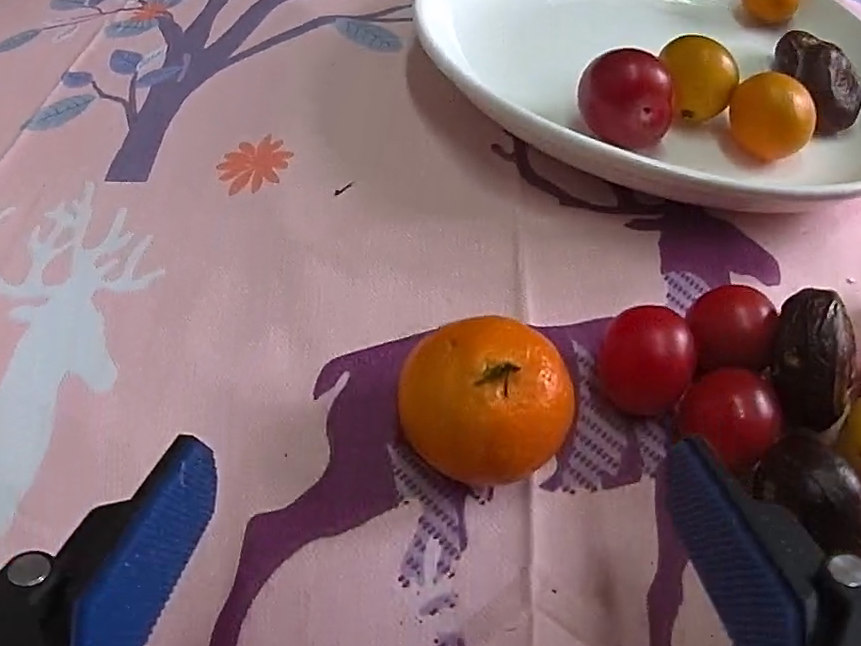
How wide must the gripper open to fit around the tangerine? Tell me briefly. About 1.8 inches across.
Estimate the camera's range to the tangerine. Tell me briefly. Somewhere near 5.6 inches.
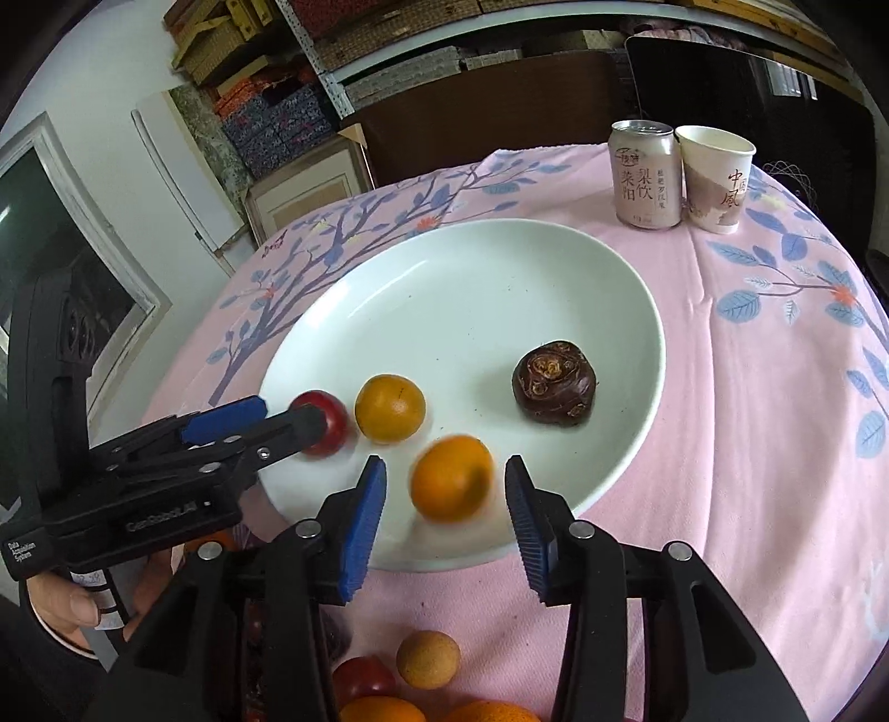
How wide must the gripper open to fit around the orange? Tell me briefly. About 1.4 inches across.
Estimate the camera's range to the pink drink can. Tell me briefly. Somewhere near 7.9 inches.
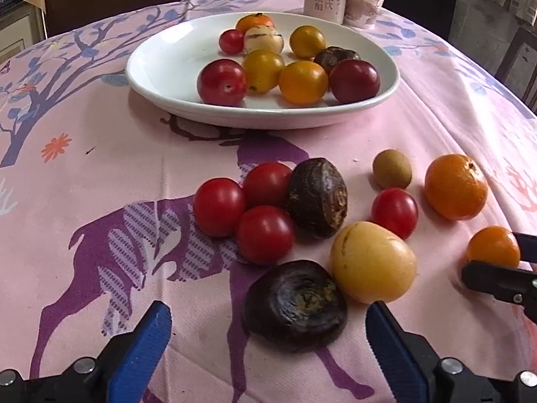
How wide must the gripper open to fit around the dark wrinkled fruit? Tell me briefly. About 1.7 inches across.
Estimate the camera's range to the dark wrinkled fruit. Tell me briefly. Somewhere near 4.9 inches.
